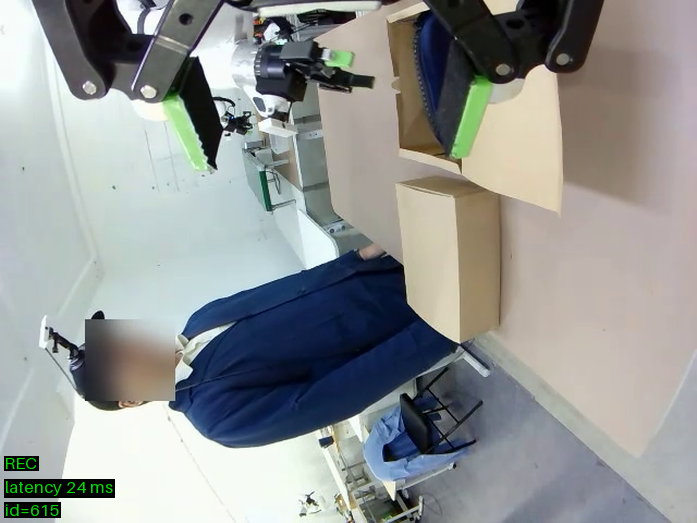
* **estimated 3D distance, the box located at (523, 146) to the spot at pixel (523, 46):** 314 millimeters.
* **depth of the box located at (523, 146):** 366 millimeters.
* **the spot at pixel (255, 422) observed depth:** 785 millimeters.
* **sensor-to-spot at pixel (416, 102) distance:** 634 millimeters.
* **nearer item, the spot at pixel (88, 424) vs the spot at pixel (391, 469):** The spot at pixel (391, 469).
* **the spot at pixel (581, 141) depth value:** 399 millimeters.
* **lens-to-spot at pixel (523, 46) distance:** 87 millimeters.
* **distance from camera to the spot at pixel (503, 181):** 417 millimeters.
